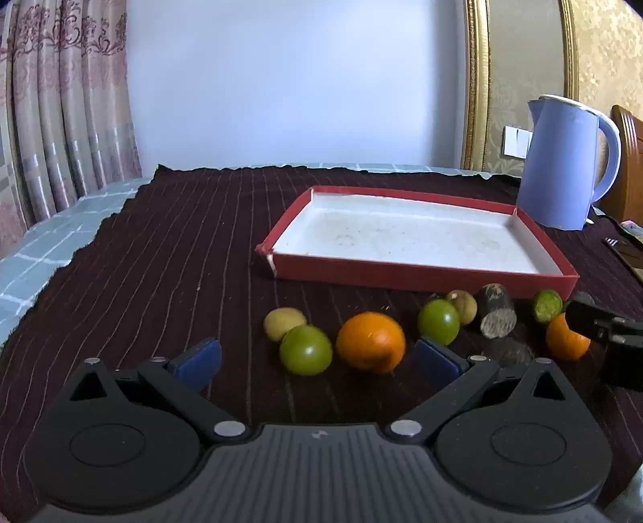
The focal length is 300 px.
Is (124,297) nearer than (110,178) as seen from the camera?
Yes

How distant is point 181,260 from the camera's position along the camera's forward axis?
32.4 cm

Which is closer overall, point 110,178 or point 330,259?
point 330,259

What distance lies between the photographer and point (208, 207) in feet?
1.53

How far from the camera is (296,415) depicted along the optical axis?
0.16m

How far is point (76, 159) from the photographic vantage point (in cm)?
71.0

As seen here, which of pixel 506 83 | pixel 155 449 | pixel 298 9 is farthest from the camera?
pixel 298 9

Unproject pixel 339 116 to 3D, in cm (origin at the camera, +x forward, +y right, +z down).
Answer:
(87.3, 6.5, -48.4)

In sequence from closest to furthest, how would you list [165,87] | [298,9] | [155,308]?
[155,308] → [298,9] → [165,87]

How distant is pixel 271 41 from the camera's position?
2.494 ft

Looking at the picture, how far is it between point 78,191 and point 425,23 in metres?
1.26

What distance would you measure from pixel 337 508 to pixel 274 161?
1041 millimetres

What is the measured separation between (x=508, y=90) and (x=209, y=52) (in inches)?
38.32

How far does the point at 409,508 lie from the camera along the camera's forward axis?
0.121 ft

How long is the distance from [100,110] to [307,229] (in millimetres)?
1081

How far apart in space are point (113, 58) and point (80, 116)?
13.69 inches

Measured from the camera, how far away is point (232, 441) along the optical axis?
0.06 m

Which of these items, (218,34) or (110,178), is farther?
(110,178)

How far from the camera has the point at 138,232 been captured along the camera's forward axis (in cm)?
39.7

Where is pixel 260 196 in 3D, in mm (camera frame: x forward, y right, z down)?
(500, -100, -123)

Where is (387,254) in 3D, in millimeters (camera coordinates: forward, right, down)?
(325, 75, -15)

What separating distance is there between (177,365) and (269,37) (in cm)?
102.4

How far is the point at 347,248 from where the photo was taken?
339 mm
